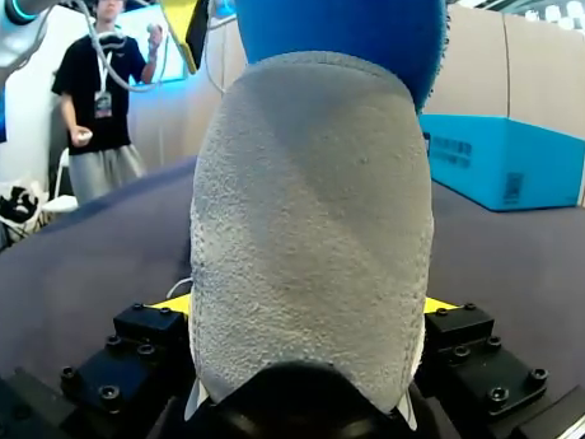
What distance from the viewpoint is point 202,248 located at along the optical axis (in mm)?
67

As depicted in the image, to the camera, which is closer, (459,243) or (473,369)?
(473,369)

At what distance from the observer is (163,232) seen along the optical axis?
10.57 inches

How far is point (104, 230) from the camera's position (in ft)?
0.852

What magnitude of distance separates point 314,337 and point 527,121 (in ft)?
7.285

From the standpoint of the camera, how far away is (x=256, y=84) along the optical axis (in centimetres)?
6.5

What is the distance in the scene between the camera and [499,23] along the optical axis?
1107mm

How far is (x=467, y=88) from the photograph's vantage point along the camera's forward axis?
1.421m

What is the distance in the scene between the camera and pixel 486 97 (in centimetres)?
138.5

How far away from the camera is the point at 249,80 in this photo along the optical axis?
66mm

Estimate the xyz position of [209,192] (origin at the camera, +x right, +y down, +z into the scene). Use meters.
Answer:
(-0.022, -0.007, 0.067)

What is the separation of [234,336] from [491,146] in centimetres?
42.1

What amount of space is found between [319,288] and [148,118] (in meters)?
2.081

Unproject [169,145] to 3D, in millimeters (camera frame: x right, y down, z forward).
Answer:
(-916, -526, 1782)

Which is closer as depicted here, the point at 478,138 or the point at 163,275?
the point at 163,275

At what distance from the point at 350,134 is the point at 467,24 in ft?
7.098

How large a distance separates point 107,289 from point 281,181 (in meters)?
0.185

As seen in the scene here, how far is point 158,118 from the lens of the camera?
1.697 m

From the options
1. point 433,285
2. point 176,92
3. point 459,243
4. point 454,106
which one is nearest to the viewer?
point 433,285

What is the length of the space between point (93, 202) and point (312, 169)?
0.441 meters

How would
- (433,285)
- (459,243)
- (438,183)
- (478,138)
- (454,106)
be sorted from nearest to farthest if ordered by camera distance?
(433,285)
(459,243)
(478,138)
(438,183)
(454,106)

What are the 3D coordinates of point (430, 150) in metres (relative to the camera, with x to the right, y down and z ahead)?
(0.296, -0.143, 0.506)

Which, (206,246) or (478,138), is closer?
(206,246)
